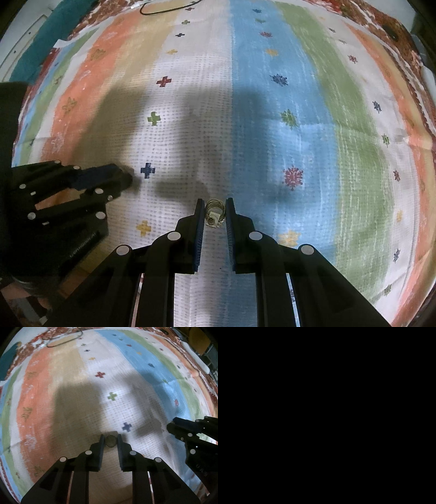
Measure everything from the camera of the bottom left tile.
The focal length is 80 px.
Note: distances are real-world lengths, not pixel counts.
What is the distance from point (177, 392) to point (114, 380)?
0.529 ft

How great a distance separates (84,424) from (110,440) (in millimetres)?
45

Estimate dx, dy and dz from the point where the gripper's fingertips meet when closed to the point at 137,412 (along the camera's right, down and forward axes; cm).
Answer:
(4.4, -4.1, 0.2)

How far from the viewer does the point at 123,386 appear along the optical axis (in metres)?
0.143

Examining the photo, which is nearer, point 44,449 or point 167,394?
point 44,449

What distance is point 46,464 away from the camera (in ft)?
0.318

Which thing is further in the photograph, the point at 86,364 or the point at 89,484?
the point at 86,364

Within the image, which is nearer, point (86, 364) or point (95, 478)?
point (95, 478)

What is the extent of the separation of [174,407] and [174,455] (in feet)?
0.331

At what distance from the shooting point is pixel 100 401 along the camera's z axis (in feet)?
0.440

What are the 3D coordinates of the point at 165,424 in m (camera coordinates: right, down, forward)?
(0.101, 0.014, 0.131)

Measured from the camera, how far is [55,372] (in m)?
0.146

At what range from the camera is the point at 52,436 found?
0.114 m

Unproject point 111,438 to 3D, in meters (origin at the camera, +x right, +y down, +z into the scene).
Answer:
(0.001, 0.031, 0.119)

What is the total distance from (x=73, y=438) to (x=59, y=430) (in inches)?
1.16

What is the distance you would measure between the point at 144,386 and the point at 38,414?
0.701 feet

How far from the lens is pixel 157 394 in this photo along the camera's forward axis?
0.143m

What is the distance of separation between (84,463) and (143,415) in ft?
0.371

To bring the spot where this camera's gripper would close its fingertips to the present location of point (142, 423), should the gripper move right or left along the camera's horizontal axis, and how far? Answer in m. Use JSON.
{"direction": "right", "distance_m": 0.053}

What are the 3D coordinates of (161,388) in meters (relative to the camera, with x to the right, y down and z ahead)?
(0.110, -0.061, 0.149)

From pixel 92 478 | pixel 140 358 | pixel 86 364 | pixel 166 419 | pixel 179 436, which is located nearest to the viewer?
pixel 179 436

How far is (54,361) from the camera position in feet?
0.511

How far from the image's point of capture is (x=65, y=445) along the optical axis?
11.3 centimetres

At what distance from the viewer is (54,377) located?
5.59 inches

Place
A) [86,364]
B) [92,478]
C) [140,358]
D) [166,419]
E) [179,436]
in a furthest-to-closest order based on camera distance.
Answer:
1. [140,358]
2. [86,364]
3. [166,419]
4. [92,478]
5. [179,436]

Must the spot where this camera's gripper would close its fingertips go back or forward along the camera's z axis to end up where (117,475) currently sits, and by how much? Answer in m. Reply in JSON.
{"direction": "back", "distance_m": 0.024}

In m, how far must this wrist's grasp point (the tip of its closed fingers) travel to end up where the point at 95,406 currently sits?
0.056
